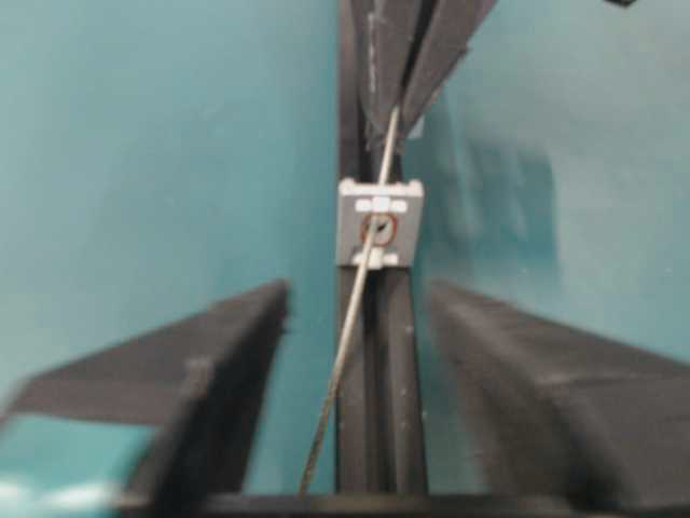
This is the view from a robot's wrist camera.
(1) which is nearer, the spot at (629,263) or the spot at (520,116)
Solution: spot at (629,263)
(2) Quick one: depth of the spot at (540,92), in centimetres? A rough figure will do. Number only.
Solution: 29
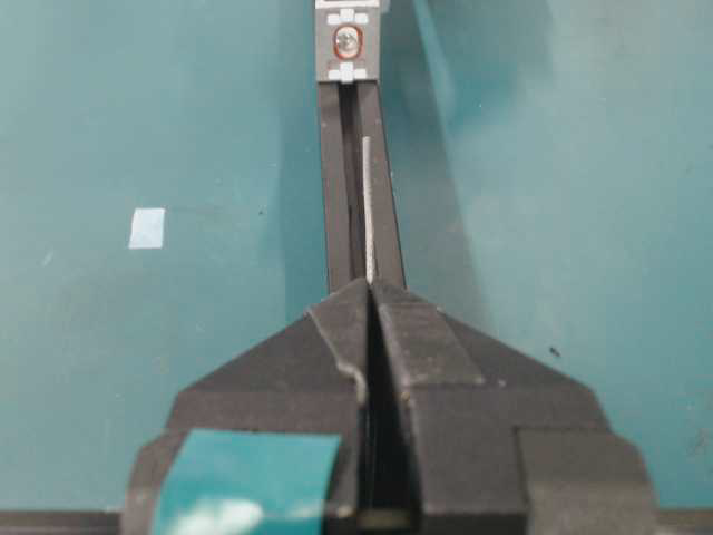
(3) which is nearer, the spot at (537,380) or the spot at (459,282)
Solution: spot at (537,380)
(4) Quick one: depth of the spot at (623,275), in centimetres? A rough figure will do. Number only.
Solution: 23
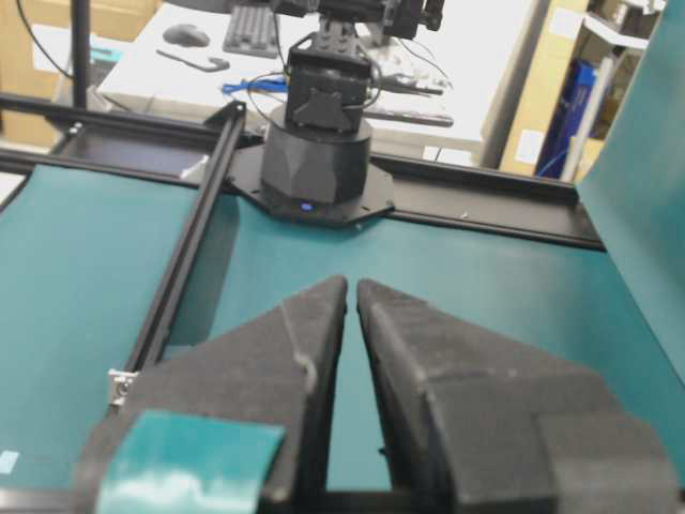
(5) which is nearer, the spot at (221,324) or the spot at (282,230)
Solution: spot at (221,324)
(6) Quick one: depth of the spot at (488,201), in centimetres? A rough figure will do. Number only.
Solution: 92
